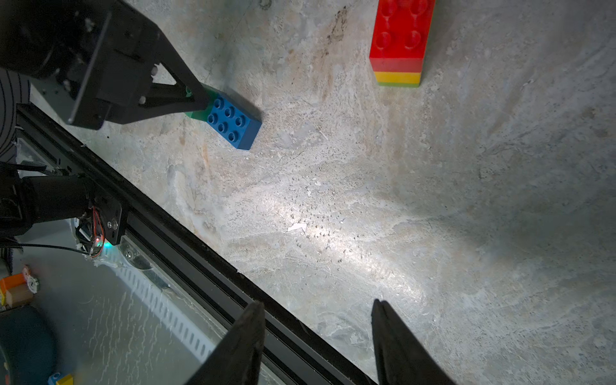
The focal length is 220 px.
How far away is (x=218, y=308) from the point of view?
266mm

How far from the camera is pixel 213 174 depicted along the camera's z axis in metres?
0.249

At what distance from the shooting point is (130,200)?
0.315 meters

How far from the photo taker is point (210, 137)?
0.245m

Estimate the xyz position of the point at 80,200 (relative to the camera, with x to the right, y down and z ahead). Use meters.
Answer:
(-0.352, 0.014, 0.328)

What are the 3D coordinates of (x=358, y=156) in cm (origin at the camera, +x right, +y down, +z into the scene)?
(4.1, -2.7, 18.9)

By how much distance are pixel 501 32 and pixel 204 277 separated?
34.8 cm

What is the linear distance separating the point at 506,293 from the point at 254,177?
231mm

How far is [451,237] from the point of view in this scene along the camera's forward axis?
16.7 cm

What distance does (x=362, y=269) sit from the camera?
198mm

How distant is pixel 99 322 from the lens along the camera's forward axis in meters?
0.376

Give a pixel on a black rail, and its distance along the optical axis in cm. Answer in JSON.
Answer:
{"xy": [207, 253], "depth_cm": 27.3}

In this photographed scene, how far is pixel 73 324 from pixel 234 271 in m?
0.423

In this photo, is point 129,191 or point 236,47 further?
point 129,191

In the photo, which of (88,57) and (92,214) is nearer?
(88,57)

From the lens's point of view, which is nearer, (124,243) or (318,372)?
(318,372)

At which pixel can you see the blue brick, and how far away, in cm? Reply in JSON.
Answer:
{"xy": [233, 122], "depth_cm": 21.3}

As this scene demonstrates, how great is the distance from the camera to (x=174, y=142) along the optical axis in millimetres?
266

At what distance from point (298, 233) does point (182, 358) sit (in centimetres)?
24.9
